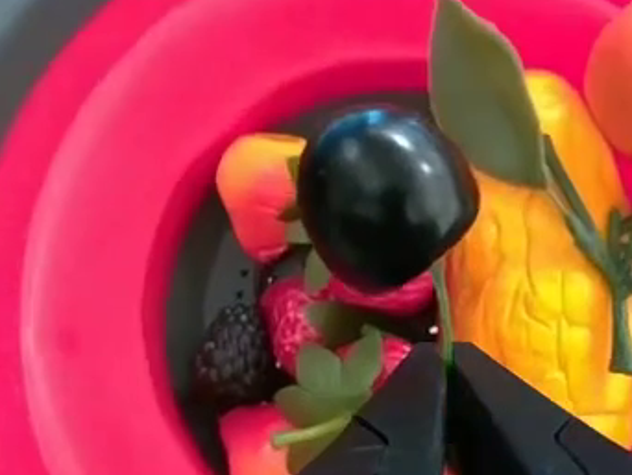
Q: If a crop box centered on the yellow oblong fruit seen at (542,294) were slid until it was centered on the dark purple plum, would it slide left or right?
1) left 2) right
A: 1
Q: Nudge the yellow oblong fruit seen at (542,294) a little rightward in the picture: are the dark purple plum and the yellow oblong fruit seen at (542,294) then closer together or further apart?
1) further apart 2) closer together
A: 1
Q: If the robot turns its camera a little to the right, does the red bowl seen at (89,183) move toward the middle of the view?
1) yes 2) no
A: 2
